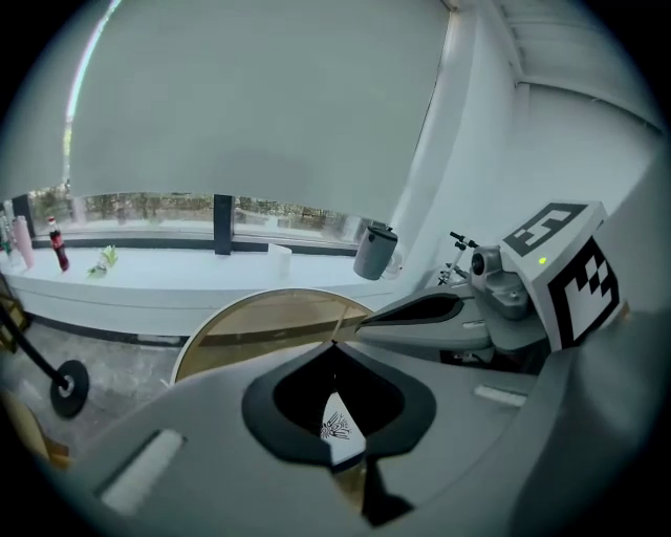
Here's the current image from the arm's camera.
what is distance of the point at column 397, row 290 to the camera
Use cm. ~105.8 centimetres.
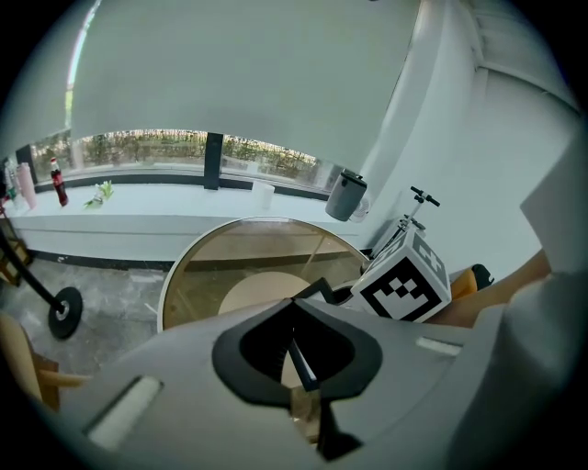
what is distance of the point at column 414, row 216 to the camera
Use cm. ~100.4 centimetres.
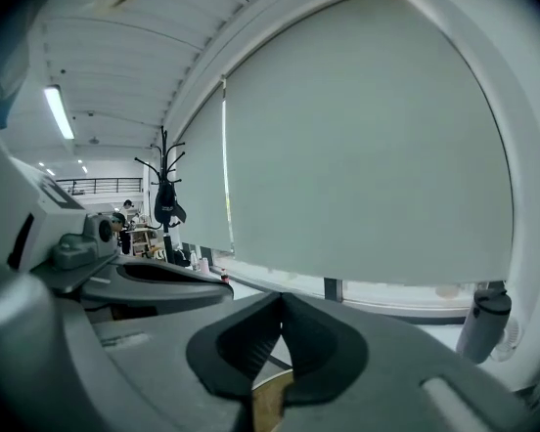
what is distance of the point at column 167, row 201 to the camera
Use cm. ~91.9 centimetres.
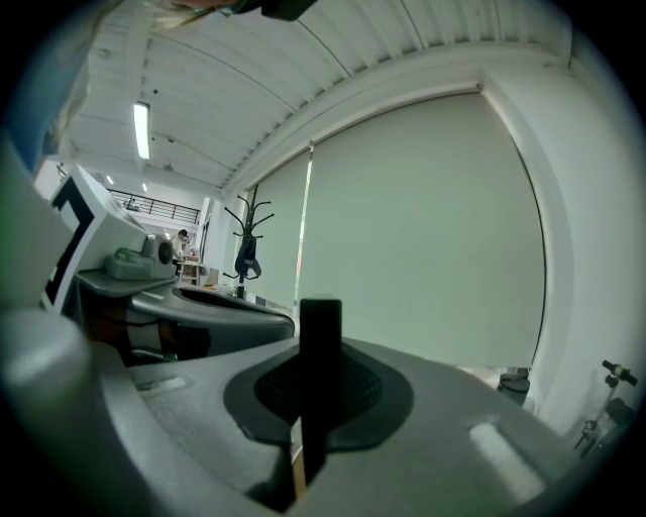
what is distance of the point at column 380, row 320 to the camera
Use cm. ~90.3 centimetres.
